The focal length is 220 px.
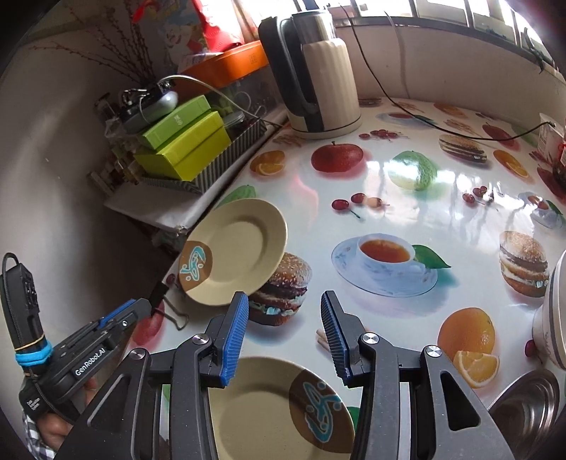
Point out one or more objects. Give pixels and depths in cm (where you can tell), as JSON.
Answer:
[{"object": "cable", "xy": [443, 130]}, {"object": "steel bowl", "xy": [527, 414]}, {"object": "white bowl", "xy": [554, 315]}, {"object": "kettle", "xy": [318, 71], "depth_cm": 25.6}]

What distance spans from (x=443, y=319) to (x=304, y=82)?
0.356 metres

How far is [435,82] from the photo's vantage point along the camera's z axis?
1.020 feet

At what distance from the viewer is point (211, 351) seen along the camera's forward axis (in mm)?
73

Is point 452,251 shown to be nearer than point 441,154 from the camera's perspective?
Yes

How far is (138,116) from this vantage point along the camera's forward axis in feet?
1.042

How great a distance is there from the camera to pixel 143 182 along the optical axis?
1.860ft

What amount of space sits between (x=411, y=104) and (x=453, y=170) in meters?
0.261

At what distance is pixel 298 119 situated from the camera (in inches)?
13.71

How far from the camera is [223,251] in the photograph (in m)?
0.261

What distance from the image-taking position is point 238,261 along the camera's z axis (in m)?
0.245

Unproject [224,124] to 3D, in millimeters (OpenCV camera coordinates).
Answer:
(-126, -249, 411)

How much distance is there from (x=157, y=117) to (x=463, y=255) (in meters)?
0.548

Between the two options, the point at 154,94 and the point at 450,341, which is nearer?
the point at 450,341

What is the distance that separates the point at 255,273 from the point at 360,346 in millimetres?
161

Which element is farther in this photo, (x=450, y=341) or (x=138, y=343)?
(x=138, y=343)

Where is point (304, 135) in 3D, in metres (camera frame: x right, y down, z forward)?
(0.040, -0.193, 0.367)

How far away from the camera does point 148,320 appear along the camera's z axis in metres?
0.247
